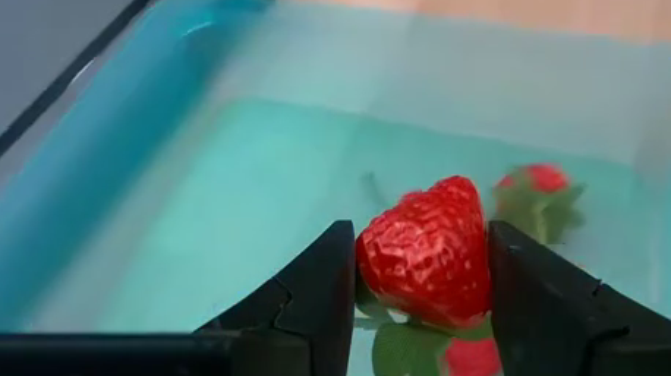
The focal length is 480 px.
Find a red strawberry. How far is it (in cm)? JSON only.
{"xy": [422, 259], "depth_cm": 9.1}
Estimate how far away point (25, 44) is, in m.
1.84
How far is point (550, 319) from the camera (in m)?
0.07
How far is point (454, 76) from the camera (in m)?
0.23
